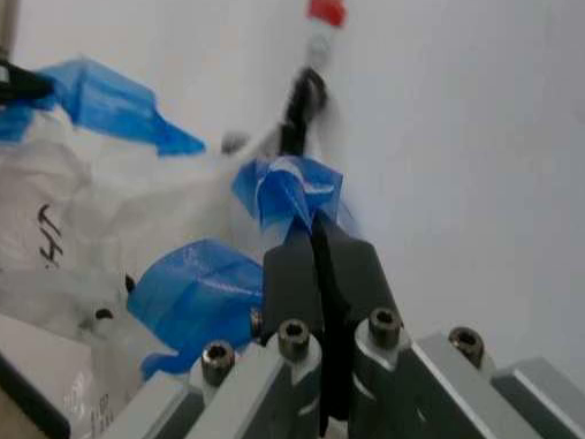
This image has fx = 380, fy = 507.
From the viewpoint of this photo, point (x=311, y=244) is 0.13 meters away.
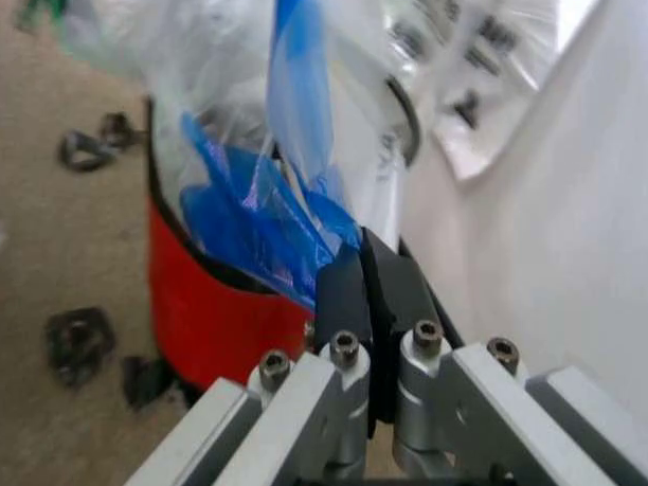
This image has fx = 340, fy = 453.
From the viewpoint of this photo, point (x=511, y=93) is 0.36 meters away.
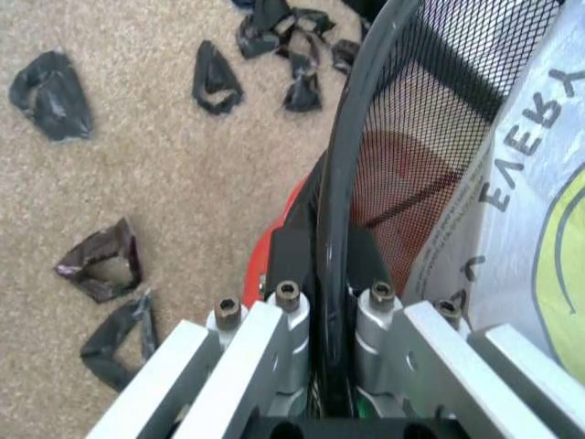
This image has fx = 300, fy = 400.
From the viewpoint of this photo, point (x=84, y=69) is 0.31 meters away.
